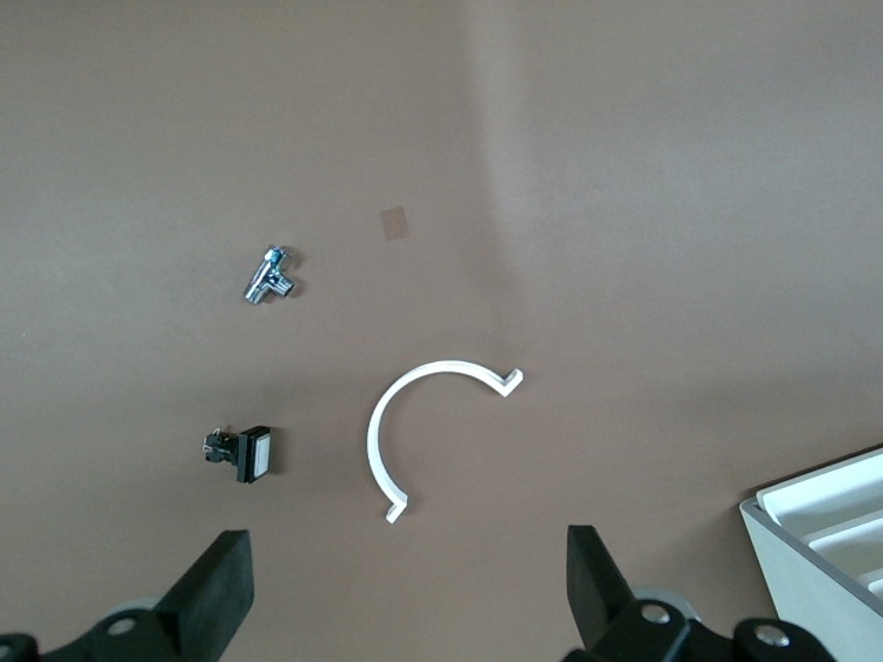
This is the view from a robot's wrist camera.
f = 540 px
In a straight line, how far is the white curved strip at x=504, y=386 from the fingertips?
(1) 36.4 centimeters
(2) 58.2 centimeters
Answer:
(1) 36.4 centimeters
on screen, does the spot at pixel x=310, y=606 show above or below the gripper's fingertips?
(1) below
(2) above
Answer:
(1) below
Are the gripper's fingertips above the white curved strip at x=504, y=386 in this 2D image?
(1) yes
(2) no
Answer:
(2) no
